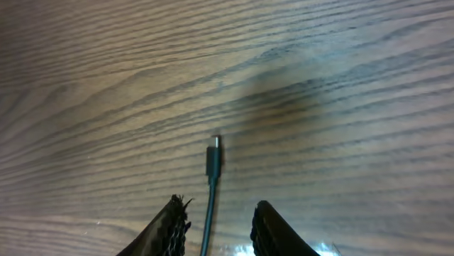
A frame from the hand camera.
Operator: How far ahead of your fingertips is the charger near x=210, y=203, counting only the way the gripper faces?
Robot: About 0.056 m.
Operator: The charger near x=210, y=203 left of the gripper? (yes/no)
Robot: yes
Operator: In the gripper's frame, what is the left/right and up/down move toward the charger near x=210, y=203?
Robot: Left: 0.011 m, down: 0.047 m.
